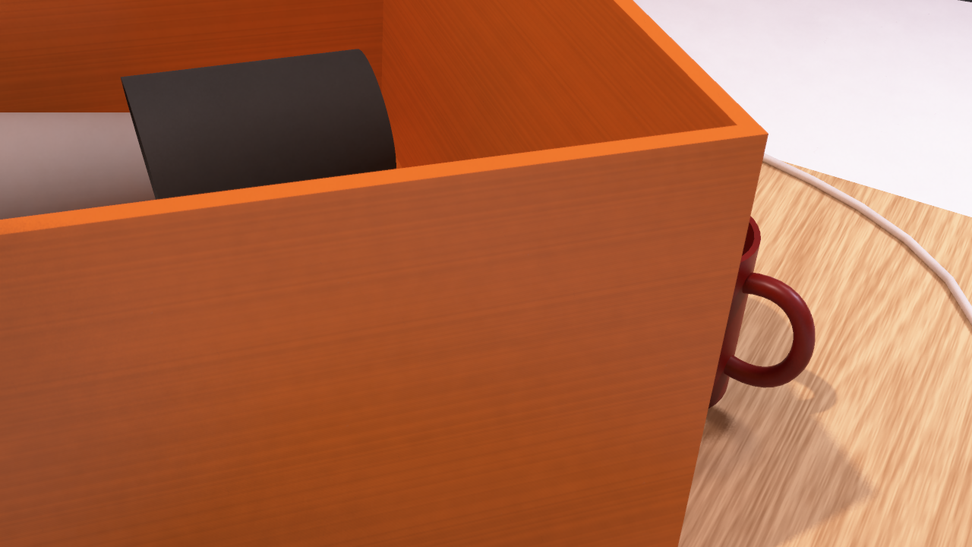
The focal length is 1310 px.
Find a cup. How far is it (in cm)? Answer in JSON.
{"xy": [260, 123], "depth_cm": 54.4}
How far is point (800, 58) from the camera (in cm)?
95.3
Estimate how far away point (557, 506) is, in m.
0.471
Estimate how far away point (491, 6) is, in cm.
59.8
